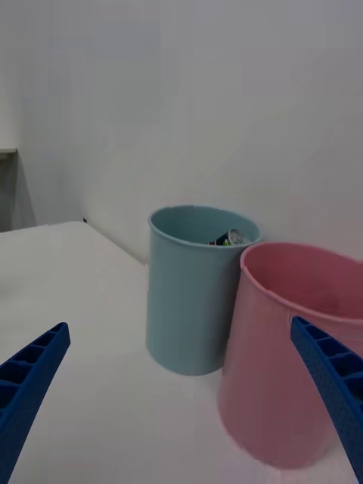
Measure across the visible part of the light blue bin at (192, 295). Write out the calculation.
Real size ≈ 26.6 cm
Edge pixels: (201, 373), (205, 206)
Apparent size = √((205 - 201)² + (373 - 206)²) = 167 px
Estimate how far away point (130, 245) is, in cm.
80.3
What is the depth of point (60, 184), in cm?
111.2
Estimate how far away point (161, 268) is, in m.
0.41
